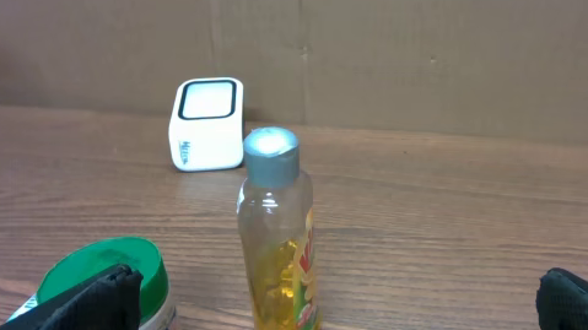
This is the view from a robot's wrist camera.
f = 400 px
[request] From the camera's view, which way should the gripper move to reach the yellow bottle near column 274, row 199: left or right?
(a) right
(b) left
[reply] (b) left
[request] Sweeping your eyes across this photo in one direction, from which side, left or right, should you start so that the green-lidded jar near column 133, row 252 is seen before the yellow bottle near column 274, row 199?
(a) left
(b) right
[reply] (a) left
[request] If your eyes travel up the frame, which of the yellow bottle near column 274, row 199 or the green-lidded jar near column 133, row 252 is the final one they meet?
(a) the yellow bottle
(b) the green-lidded jar
[reply] (a) the yellow bottle
[request] If paint floods the photo upward from the bottom, does the yellow bottle near column 274, row 199 stay clear of it longer than the green-lidded jar near column 133, row 252?
(a) no
(b) yes
[reply] (b) yes
